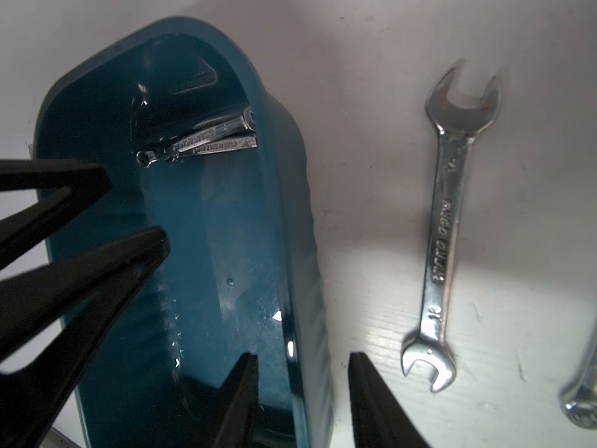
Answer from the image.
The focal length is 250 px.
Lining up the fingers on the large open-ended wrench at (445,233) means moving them 7.1 cm right and 2.9 cm up.
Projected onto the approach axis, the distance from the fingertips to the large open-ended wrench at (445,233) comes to 4.5 cm.
